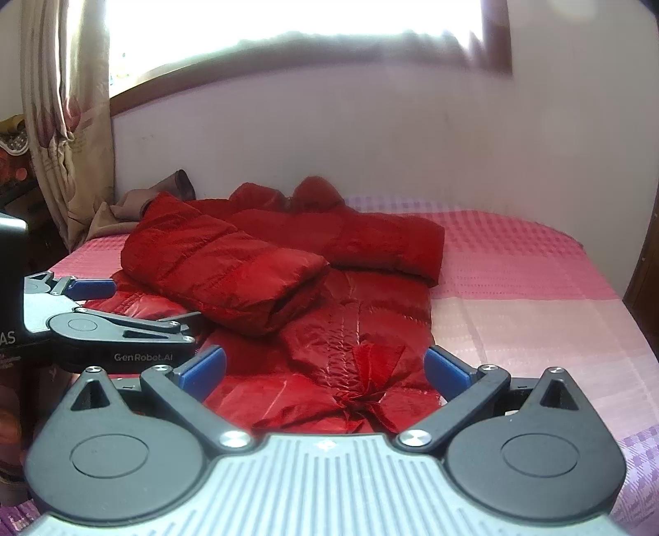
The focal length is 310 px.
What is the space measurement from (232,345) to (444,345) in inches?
8.71

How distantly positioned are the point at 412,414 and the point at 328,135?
23.40 inches

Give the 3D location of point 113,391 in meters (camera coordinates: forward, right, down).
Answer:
(0.061, -0.057, 0.030)

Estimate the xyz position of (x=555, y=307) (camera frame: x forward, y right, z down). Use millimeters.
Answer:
(349, 319, 44)

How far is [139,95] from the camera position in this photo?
650mm

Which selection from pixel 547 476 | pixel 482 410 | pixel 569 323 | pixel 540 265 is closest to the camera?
pixel 547 476

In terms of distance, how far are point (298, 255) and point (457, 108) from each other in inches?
19.06

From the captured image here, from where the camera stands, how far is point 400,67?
0.512m

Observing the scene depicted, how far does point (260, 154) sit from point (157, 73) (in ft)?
1.399

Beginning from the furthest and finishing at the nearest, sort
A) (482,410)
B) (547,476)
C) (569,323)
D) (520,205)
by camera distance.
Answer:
1. (520,205)
2. (569,323)
3. (482,410)
4. (547,476)

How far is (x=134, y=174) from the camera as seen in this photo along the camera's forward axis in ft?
2.610

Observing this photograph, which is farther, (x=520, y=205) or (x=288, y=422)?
(x=520, y=205)

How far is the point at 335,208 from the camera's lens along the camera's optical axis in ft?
1.813

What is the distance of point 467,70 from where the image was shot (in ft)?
1.573

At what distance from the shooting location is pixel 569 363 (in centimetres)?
26.6

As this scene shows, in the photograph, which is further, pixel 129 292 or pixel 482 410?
pixel 129 292

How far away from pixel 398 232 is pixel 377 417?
303mm

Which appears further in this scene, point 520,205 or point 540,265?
point 520,205

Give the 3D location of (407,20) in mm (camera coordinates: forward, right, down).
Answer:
(460, 162, -540)

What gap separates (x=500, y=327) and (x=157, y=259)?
451 millimetres

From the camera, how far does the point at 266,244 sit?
36.5cm

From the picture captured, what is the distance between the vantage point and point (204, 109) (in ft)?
2.132

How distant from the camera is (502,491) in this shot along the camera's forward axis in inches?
1.38
